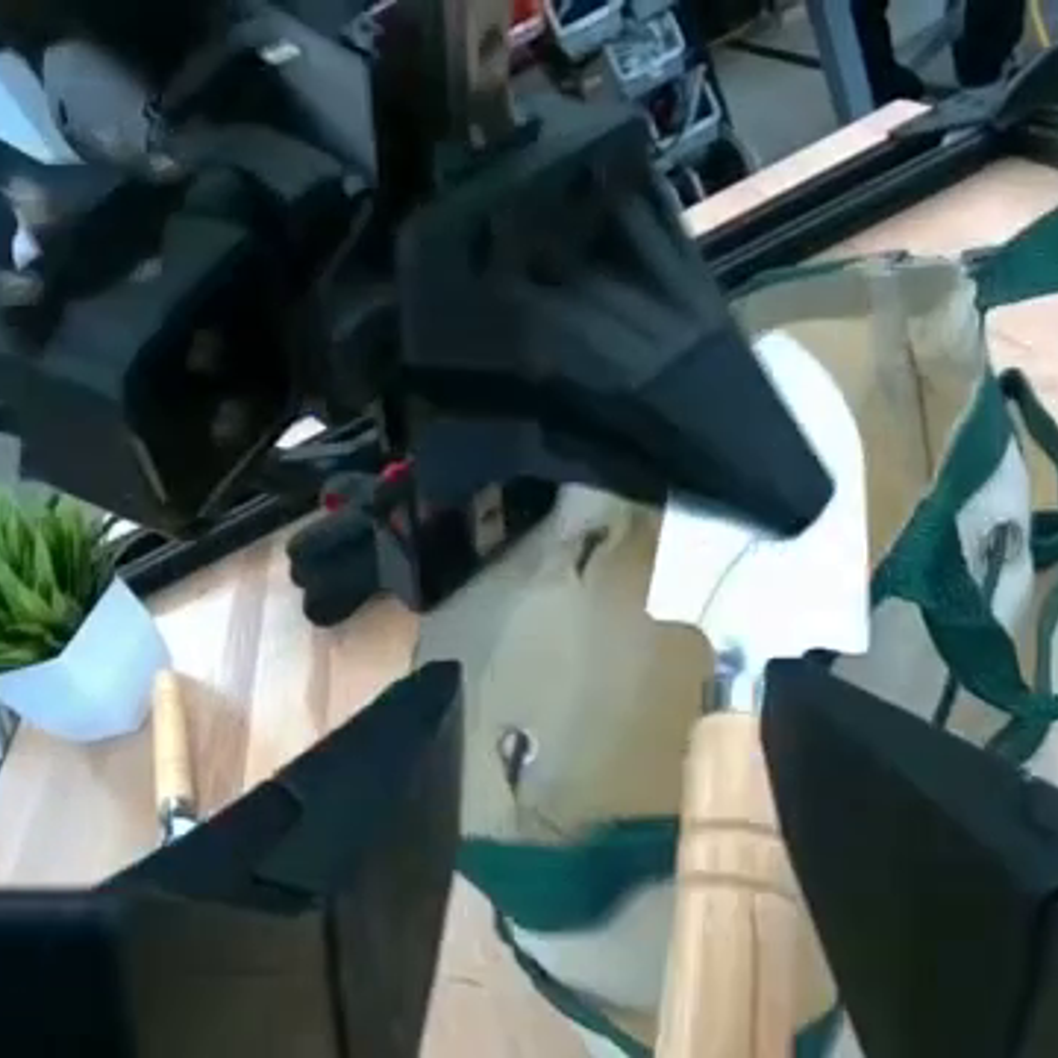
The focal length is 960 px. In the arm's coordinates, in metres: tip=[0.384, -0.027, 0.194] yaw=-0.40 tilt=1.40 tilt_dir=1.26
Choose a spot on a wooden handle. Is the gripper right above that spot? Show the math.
Wooden handle: pixel (739, 927)
Where the gripper would land: (705, 852)
Offset right in the image ≈ 0.002 m
Offset up in the image ≈ -0.009 m
Image right, in the arm's axes = (cos(yaw), sin(yaw)) = (cos(-0.40), sin(-0.40)) = (0.921, -0.389)
Image up, in the arm's axes = (-sin(yaw), cos(yaw)) = (0.389, 0.921)
Move = offset right × image right + offset up × image up = 0.002 × (0.921, -0.389) + (-0.009) × (0.389, 0.921) = (-0.002, -0.009) m
New position = tip + move = (0.384, -0.027) + (-0.002, -0.009) = (0.382, -0.036) m
Length of the move = √((-0.002)² + (-0.009)²) = 0.009 m
Lined up (within 0.02 m)? 0.009 < 0.02, so yes
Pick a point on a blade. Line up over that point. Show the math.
Blade: pixel (765, 589)
Where the gripper would land: (705, 852)
Offset right in the image ≈ 0.019 m
Offset up in the image ≈ 0.040 m
Image right, in the arm's axes = (cos(yaw), sin(yaw)) = (cos(-0.40), sin(-0.40)) = (0.921, -0.389)
Image up, in the arm's axes = (-sin(yaw), cos(yaw)) = (0.389, 0.921)
Move = offset right × image right + offset up × image up = 0.019 × (0.921, -0.389) + 0.040 × (0.389, 0.921) = (0.033, 0.029) m
New position = tip + move = (0.384, -0.027) + (0.033, 0.029) = (0.417, 0.002) m
Length of the move = √(0.033² + 0.029²) = 0.044 m
Lined up to begin with (within 0.02 m)? 0.044 ≥ 0.02, so no
